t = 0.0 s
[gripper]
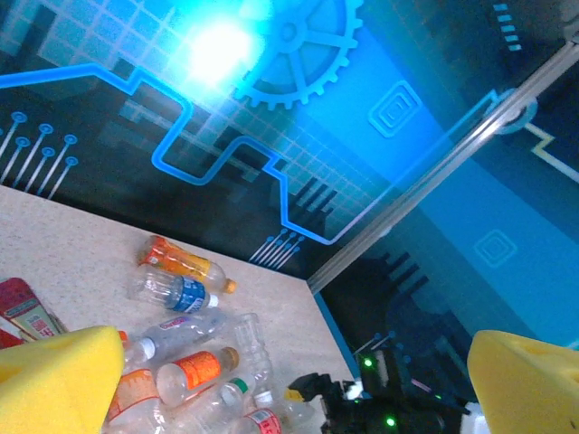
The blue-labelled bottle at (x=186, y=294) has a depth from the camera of 62 centimeters.
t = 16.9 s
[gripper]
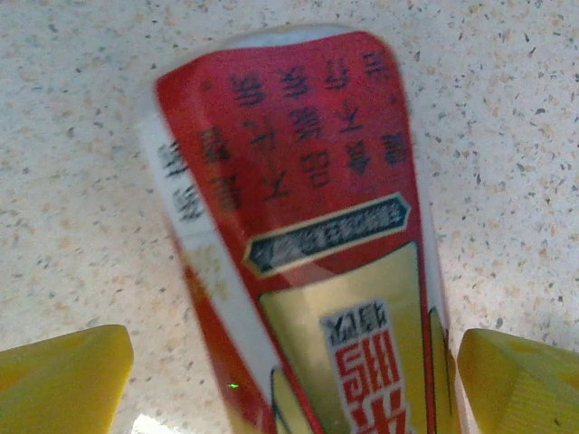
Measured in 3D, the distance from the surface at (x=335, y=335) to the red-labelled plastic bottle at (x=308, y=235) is 2 centimeters.
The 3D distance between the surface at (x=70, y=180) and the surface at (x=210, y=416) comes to 10 centimeters.
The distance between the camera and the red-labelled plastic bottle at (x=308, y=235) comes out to 7 centimeters.
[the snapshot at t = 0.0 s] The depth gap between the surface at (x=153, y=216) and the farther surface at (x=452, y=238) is 16 centimeters.
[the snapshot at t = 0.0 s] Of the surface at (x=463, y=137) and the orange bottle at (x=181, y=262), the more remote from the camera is the surface at (x=463, y=137).
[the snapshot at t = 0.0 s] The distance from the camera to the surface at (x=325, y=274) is 113 centimeters.
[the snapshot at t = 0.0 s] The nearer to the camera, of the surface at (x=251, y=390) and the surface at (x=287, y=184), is the surface at (x=251, y=390).
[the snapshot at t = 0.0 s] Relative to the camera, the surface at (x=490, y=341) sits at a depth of 8 centimeters.
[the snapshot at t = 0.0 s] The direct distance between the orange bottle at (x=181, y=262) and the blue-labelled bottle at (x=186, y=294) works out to 8 centimeters.
